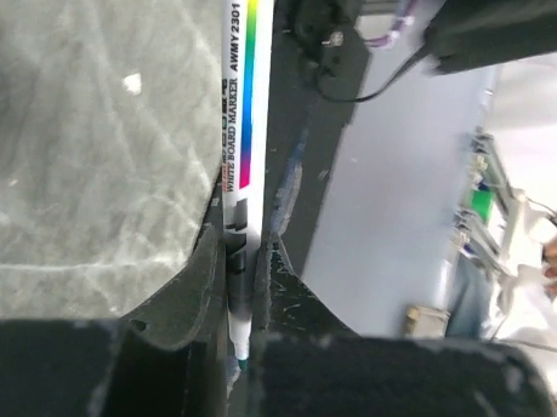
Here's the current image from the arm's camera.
What distance is the point at [501, 218] from the camera at? Give it in metres. Roughly 0.869 metres.
Please tell me the depth of the point at [5, 243] as seen from the camera. Give it in metres. Roughly 0.182 metres.
Which of the point at [348, 321] or the point at [91, 312] is the shorter distance from the camera? The point at [91, 312].
